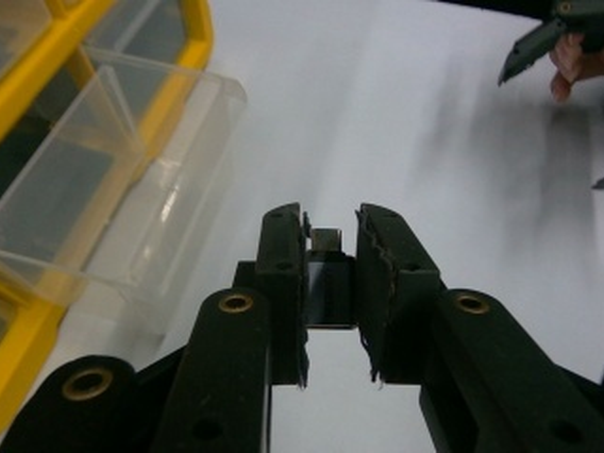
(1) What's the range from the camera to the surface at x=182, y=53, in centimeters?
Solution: It's roughly 32.4 cm from the lens.
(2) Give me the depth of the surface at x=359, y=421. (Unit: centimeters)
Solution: It's about 22.3 cm away.
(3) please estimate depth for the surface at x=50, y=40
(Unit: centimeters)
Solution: The depth is 19.1 cm.
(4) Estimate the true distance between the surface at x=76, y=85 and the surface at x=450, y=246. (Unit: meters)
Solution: That's roughly 0.251 m.
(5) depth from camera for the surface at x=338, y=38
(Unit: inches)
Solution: Close to 15.1 in.
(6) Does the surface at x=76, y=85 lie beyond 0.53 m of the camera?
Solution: no
